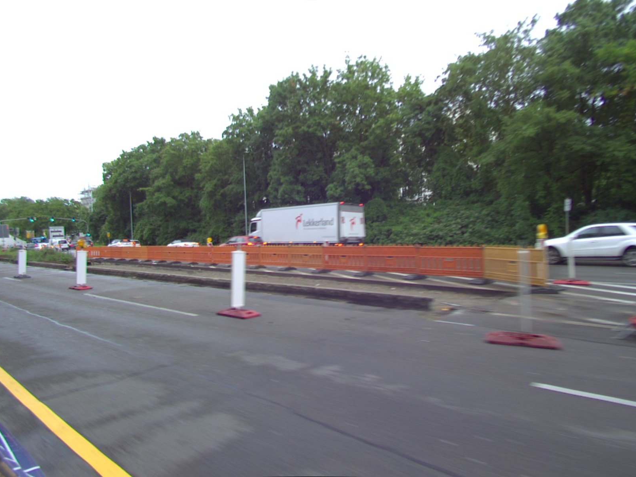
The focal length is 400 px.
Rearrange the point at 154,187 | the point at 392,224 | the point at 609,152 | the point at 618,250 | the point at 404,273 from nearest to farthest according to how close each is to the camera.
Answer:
the point at 404,273, the point at 618,250, the point at 609,152, the point at 392,224, the point at 154,187

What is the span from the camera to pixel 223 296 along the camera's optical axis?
10.5 meters

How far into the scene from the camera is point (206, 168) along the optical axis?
48.0 m

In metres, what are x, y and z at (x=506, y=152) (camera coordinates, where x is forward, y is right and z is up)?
(22.83, 10.81, 4.81)

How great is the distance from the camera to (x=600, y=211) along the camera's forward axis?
20646 millimetres

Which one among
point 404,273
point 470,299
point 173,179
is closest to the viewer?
point 470,299

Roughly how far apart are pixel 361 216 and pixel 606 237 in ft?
43.5

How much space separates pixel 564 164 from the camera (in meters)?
24.0

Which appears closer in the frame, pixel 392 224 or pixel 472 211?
pixel 472 211

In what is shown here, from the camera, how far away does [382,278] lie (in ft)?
44.4

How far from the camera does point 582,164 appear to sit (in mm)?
23766

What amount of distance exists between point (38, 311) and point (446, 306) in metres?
9.29

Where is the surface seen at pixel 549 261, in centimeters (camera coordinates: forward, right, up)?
(981, 569, -55)

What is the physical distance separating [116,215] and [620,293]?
74775 millimetres

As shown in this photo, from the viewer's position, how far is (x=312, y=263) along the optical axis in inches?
658

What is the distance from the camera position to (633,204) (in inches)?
908

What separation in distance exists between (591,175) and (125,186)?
208ft

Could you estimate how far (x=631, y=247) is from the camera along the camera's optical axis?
52.4 feet

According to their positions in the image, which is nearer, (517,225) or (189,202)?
(517,225)

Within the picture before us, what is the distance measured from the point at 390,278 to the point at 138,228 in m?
57.8

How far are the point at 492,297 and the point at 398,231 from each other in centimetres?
1858

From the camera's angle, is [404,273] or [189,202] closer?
[404,273]

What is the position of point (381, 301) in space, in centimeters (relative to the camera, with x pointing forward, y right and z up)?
(949, 152, -146)
